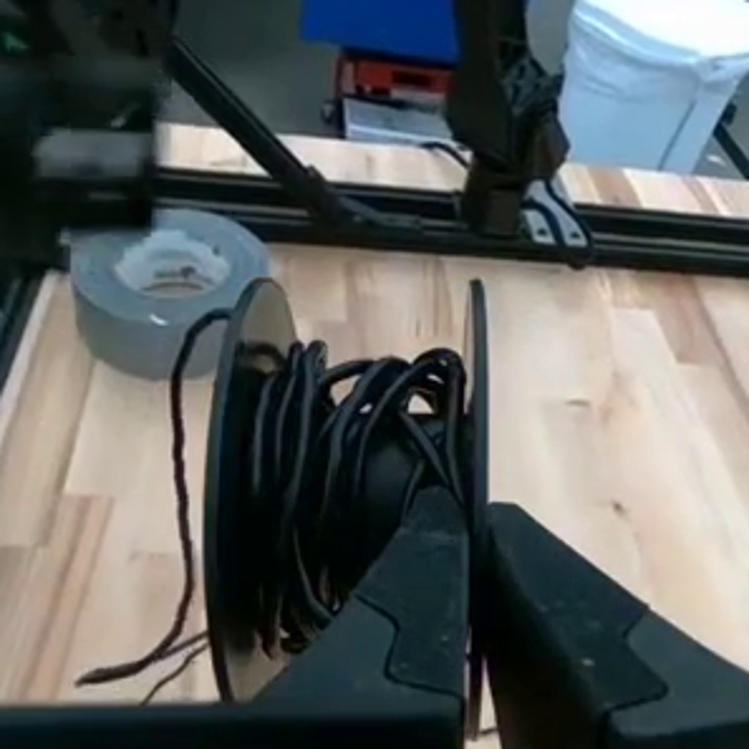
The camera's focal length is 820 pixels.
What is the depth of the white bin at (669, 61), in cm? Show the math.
True span ≈ 38.4 cm
Edges: (562, 63), (737, 85)
Span in the image = √((737 - 562)² + (85 - 63)²) = 176 px
Distance from the camera = focal length × true span / span in the image = 820 × 38.4 / 176 = 178.9 cm
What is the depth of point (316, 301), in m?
0.640
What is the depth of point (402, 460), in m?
0.126
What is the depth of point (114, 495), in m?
0.484
